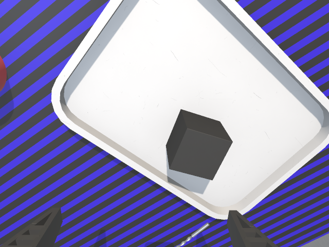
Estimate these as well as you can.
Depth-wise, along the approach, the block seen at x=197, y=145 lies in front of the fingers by 63 mm.
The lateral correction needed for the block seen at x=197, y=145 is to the right.
